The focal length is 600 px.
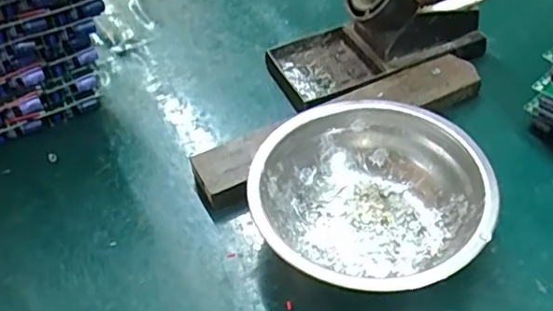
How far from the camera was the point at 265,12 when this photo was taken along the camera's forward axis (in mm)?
503

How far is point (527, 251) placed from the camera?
1.068 ft

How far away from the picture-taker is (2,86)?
1.293 ft

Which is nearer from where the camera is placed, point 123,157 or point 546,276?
point 546,276

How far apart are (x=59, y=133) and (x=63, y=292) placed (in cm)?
13.3

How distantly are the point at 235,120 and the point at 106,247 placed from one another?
0.124 m

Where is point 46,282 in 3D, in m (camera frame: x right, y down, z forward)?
(-0.129, 0.071, 0.333)

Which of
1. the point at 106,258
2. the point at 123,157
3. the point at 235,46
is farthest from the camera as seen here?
the point at 235,46

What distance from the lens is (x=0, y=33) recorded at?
1.203ft

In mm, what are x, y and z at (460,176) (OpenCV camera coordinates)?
(103, 12, 333)

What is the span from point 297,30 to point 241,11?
0.173 feet

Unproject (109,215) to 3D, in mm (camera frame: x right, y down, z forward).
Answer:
(-101, 36, 361)

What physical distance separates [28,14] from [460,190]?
28.0 cm

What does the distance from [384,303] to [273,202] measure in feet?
0.263

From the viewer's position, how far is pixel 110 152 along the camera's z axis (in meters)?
0.398

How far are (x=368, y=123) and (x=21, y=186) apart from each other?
222 millimetres

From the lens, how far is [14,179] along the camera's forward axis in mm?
386

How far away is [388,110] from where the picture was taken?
1.171 feet

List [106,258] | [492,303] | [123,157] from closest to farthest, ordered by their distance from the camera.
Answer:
[492,303] → [106,258] → [123,157]

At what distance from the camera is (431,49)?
0.425 m

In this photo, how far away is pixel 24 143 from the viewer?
412 millimetres

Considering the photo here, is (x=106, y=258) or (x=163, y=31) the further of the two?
(x=163, y=31)

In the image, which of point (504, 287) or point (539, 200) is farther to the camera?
point (539, 200)
